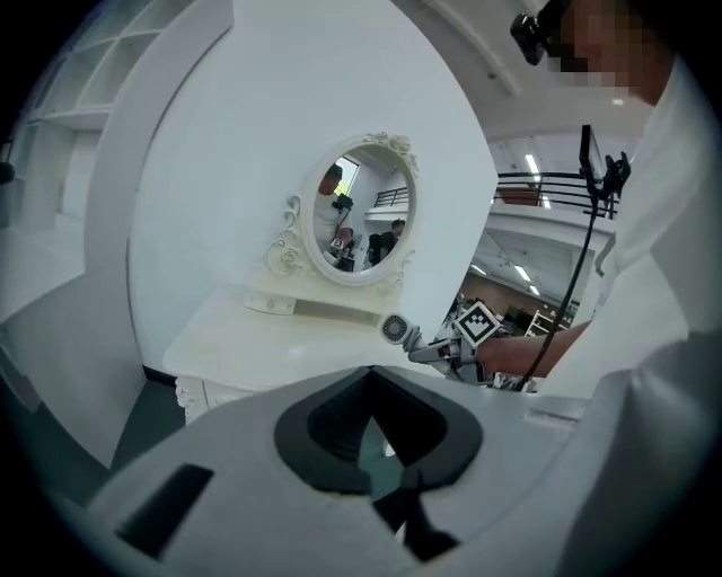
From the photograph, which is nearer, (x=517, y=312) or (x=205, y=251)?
(x=205, y=251)

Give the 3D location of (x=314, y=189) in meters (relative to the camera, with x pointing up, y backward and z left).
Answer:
(0.362, -0.568, 0.183)

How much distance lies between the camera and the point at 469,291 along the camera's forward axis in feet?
16.347

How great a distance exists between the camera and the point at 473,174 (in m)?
0.860

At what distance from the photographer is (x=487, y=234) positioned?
10.395 ft

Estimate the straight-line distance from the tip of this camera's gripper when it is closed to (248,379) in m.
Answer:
0.343

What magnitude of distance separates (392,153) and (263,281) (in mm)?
748

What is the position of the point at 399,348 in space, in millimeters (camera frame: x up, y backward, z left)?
(-259, -682, -152)

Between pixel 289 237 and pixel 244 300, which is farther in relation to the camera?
pixel 289 237

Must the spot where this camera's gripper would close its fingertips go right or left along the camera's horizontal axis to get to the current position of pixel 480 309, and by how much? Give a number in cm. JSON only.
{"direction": "right", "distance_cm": 22.2}

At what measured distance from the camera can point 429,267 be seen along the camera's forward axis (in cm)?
95.1

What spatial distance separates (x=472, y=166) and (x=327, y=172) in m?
0.920

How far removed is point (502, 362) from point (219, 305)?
771mm

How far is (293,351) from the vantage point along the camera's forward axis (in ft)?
1.437

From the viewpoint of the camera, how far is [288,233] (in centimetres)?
59.2

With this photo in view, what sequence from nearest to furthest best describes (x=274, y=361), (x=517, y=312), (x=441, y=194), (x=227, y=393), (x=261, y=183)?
(x=227, y=393) → (x=274, y=361) → (x=261, y=183) → (x=441, y=194) → (x=517, y=312)

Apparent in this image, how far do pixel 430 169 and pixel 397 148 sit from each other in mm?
215

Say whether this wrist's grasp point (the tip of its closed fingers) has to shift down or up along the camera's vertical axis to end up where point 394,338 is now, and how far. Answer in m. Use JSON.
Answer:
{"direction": "down", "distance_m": 0.068}

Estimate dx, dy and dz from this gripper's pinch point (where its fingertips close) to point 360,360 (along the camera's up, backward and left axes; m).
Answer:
(-0.181, -0.409, 0.018)

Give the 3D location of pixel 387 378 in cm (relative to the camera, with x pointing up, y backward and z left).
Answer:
(-5.2, -9.0, -1.4)

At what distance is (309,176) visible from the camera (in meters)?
0.555

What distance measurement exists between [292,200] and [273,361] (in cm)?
53.9

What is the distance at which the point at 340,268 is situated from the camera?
2.506 ft

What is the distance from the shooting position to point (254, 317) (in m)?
0.492

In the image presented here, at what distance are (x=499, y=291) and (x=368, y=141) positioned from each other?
6.322m

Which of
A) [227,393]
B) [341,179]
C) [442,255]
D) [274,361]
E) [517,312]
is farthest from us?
[517,312]

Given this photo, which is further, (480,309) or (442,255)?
(442,255)
